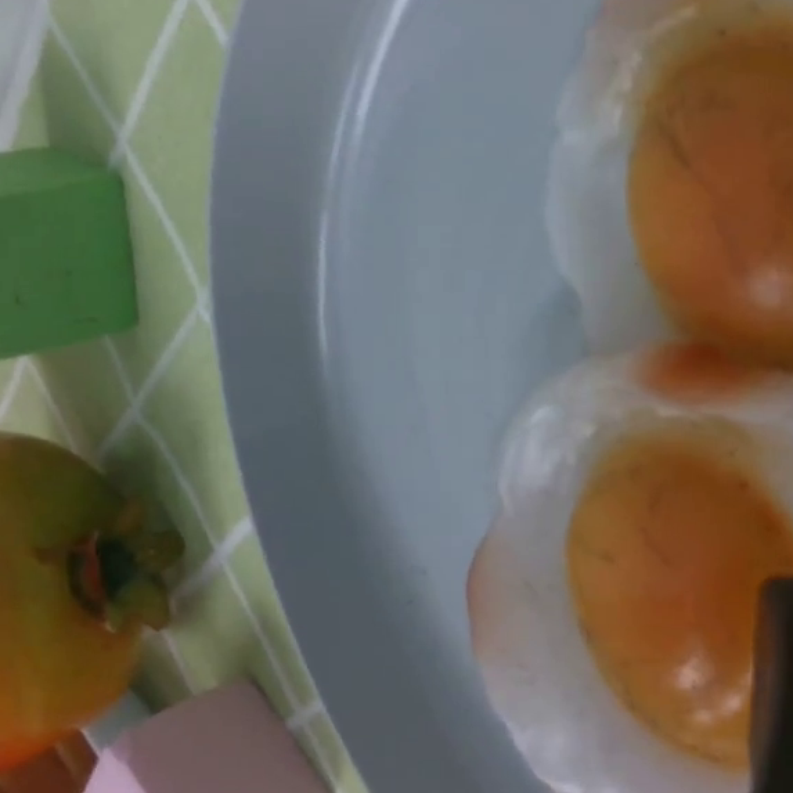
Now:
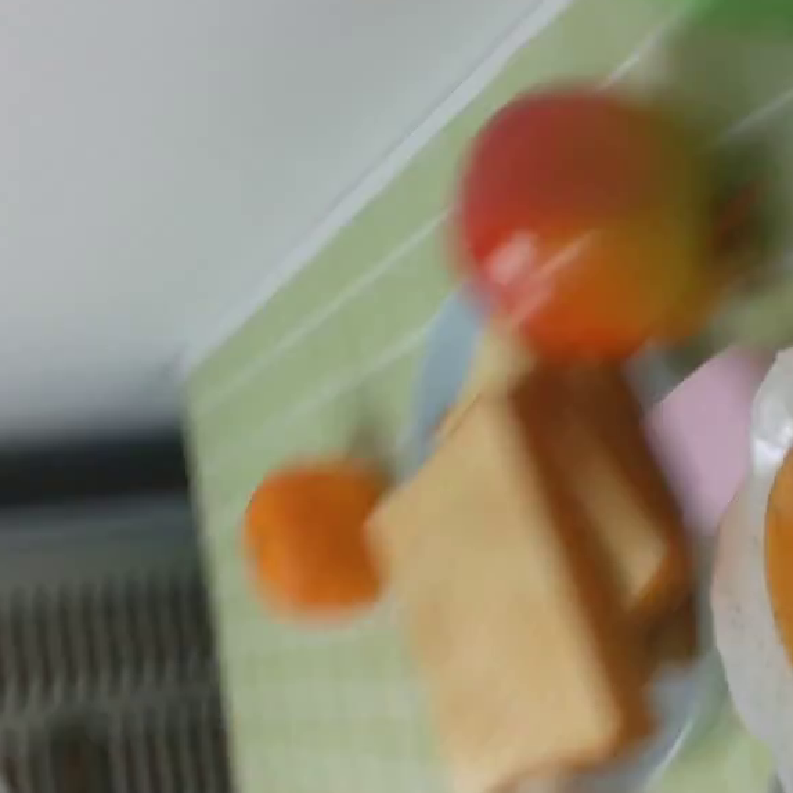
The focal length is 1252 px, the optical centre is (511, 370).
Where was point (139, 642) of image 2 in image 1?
out of view
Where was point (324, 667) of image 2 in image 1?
out of view
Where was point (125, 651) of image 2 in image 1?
out of view
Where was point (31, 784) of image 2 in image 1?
out of view
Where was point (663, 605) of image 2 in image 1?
out of view
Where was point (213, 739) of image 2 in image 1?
out of view
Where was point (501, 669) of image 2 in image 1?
out of view
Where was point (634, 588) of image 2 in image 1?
out of view
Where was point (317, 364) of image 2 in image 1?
out of view
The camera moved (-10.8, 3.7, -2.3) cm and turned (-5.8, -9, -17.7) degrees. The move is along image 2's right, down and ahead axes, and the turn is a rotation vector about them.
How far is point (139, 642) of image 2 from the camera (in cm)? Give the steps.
In image 1: out of view, so can't triangulate
Estimated depth: about 100.6 cm
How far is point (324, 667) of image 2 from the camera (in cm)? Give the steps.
In image 1: out of view, so can't triangulate
Estimated depth: about 66.1 cm
